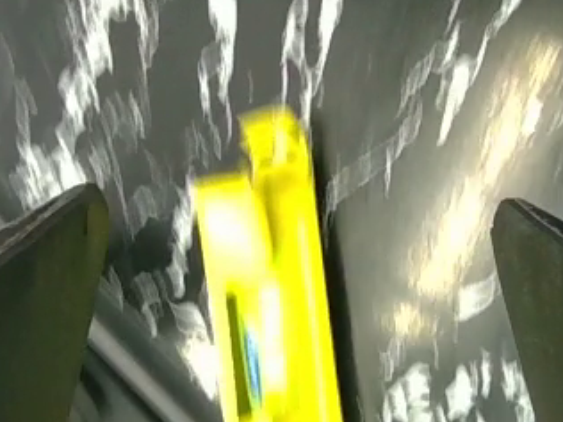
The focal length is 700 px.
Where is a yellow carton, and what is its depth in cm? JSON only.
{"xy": [285, 349], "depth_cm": 28.7}
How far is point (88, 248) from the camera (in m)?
0.14
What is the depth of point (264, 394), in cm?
28.7
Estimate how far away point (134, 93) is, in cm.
37.1
